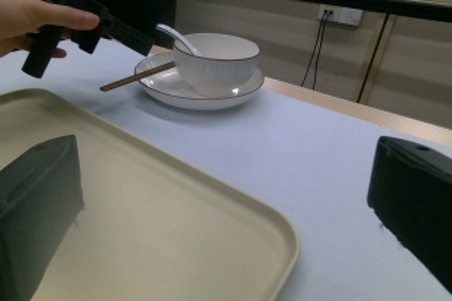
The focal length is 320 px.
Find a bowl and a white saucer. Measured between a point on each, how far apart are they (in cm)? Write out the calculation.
Bowl: pixel (215, 73), depth ≈ 37.6 cm
White saucer: pixel (178, 97), depth ≈ 37.3 cm
Difference across the image ≈ 5.2 cm
Depth difference = 37.6 - 37.3 = 0.3 cm
Distance = √(difference across the image² + depth difference²) = √(5.2² + 0.3²) = 5.2 cm
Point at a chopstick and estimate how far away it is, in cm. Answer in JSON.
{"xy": [167, 65], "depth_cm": 43.7}
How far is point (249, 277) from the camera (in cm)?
20.1
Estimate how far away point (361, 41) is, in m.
1.36
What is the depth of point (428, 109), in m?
1.31
